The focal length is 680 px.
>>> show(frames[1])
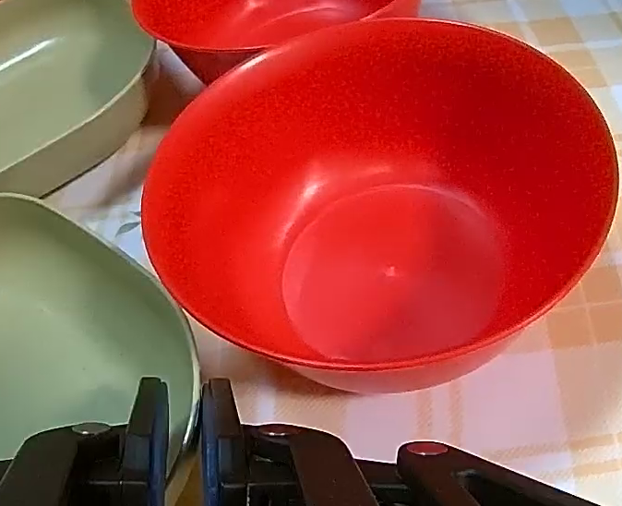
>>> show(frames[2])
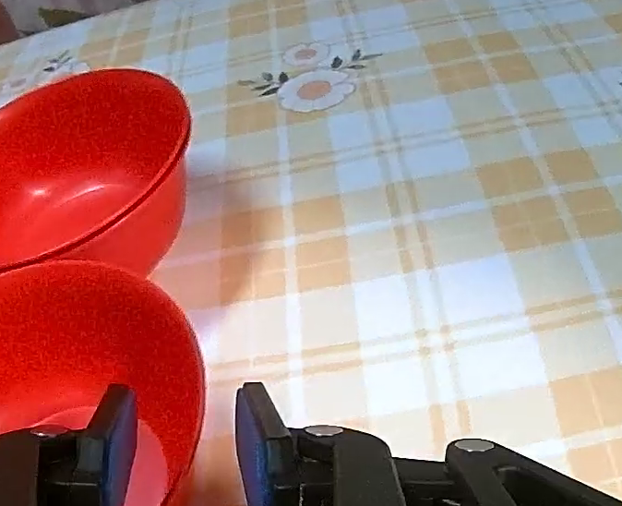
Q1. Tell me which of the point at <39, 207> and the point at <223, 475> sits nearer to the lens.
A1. The point at <223, 475>

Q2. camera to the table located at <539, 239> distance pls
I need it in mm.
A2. Approx. 247 mm

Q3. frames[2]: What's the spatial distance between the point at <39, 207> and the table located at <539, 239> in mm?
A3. Approx. 216 mm

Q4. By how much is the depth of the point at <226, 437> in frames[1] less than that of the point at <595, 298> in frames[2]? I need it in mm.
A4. 122 mm

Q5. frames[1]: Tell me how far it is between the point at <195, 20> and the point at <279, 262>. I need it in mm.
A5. Approx. 125 mm

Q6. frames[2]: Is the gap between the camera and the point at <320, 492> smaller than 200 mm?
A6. Yes

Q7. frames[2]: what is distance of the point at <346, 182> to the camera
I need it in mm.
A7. Approx. 289 mm

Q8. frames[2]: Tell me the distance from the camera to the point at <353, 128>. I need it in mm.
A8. Approx. 315 mm

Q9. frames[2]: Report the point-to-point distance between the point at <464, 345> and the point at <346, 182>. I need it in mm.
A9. Approx. 96 mm

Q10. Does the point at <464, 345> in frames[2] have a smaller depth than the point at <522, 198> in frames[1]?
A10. No

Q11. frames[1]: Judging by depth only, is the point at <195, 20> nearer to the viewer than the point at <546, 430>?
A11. No

